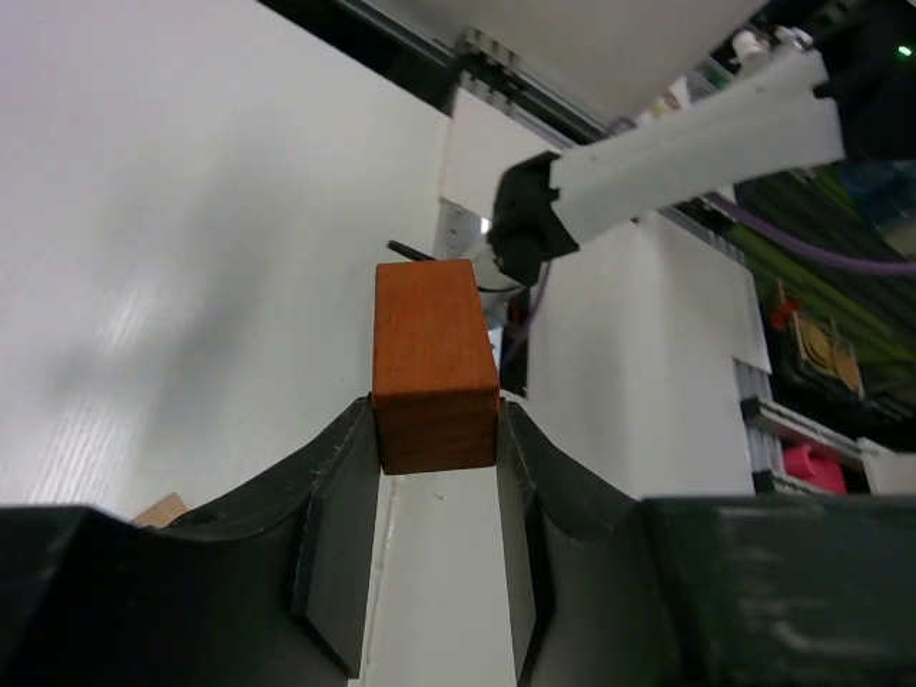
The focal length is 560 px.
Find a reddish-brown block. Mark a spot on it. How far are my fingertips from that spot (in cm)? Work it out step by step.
Where the fingertips would meet: pixel (437, 414), depth: about 14.9 cm
Reddish-brown block: pixel (434, 368), depth: about 13.4 cm
Forward = object depth - fingertip depth = 13.4 - 14.9 = -1.5 cm
Right of the fingertips: about 0.0 cm
Down from the fingertips: about -1.3 cm
Total distance = sqrt(forward^2 + right^2 + down^2) = sqrt((-1.5)^2 + 0.0^2 + (-1.3)^2) = 2.0 cm
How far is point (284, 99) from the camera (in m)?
0.563
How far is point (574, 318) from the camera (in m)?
0.665
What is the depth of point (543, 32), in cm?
76.7
